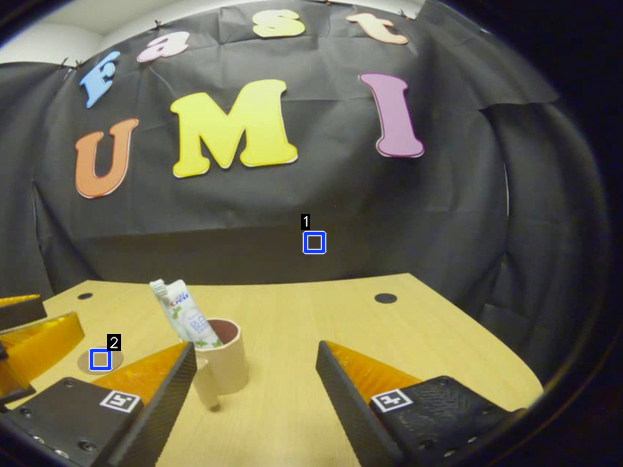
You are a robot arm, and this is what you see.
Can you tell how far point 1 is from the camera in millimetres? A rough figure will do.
Approximately 605 mm
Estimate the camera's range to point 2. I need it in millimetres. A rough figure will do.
Approximately 213 mm
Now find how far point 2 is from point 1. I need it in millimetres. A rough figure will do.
Approximately 559 mm
